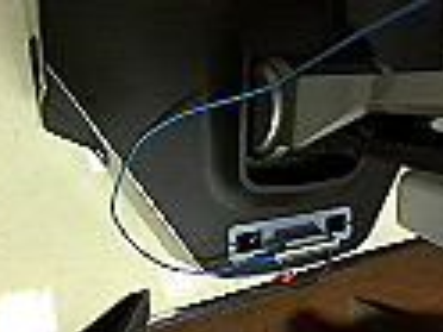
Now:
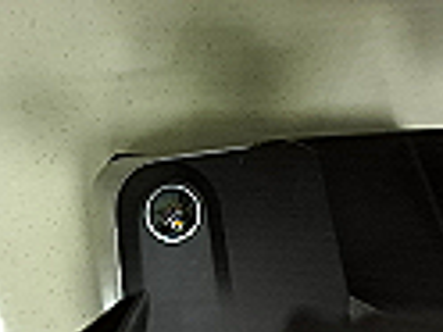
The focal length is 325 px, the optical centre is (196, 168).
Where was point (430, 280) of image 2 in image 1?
[302, 24]
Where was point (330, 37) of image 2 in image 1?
out of view
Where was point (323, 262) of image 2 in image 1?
out of view
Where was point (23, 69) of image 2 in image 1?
out of view
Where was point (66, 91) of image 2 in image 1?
out of view
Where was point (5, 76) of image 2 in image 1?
out of view
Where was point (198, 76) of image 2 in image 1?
out of view
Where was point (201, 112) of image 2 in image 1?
out of view
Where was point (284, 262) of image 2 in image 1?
out of view
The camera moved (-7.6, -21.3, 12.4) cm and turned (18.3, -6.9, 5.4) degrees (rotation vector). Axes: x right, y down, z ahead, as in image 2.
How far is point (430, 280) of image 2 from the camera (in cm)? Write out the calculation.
Same point in image 1: (302, 24)
Lens distortion: small
With the camera's turn undone = (302, 24) rotated by (-18.3, 6.9, -5.4) degrees = (327, 122)
Disparity in y = 122 − 280 = -158 px
Pixels from centre = 122 − 168 = -46 px
Depth = (focal length × move down − pixels from centre × move ahead) / disparity = (325 × (-21.3) − (-46) × 12.4) / (-158) = (-6922.5 − (-570.4)) / (-158) = -6352.1 / (-158) = 40.2 cm
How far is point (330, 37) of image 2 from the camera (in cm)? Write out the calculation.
Same point in image 1: out of view, so can't triangulate
Depth by eye ≈ 74.1 cm
